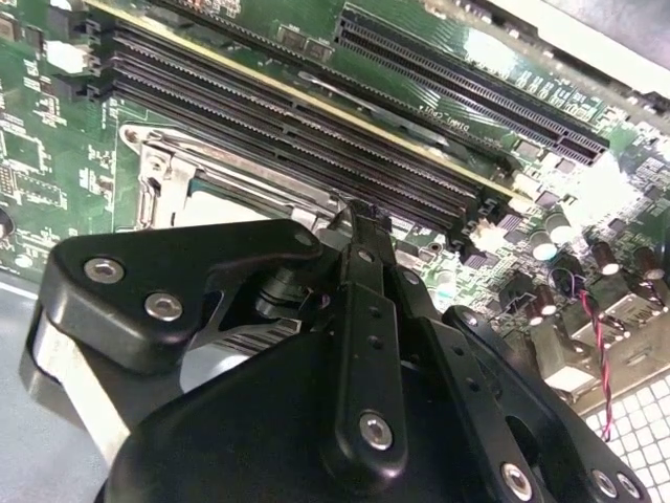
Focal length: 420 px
Operator: I wonder if the spot at x=567, y=233 is further away from the camera than the spot at x=596, y=158. Return a boolean.
Robot: true
Operator: The spot at x=516, y=342 from the spot at x=596, y=158, distance, in mm? Reply in plain English.
Robot: About 98 mm.
Operator: How far away from the viewer does the spot at x=521, y=316 sit, in mm? Reply in plain English.
Robot: I'd estimate 190 mm.
